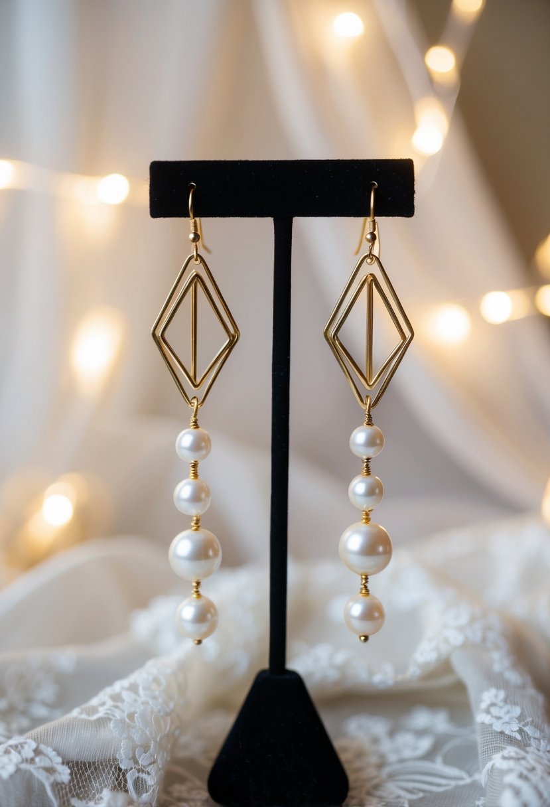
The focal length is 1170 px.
### Is the distance from the camera to the spot at (38, 606) greater than the distance to the white pearl bead at pixel (194, 555)?
Yep

### Estimate the distance between the camera and the dangle earring at pixel (196, 441).
227 mm

### How far from the black velvet top bar at pixel (280, 188) is the dangle earring at pixel (196, 441)?
51 mm

### what is distance of the black velvet top bar to the camera
222 mm

### what's the real distance the white pearl bead at pixel (194, 555) to the spot at (308, 664)
58 mm

### What is the depth value of the spot at (367, 670)?
265 mm

### How far does the spot at (308, 664) lie from the point of view of this shot?
269 mm

### Tell me how far into the scene the spot at (64, 660) sits, measured from the camera.
269 mm

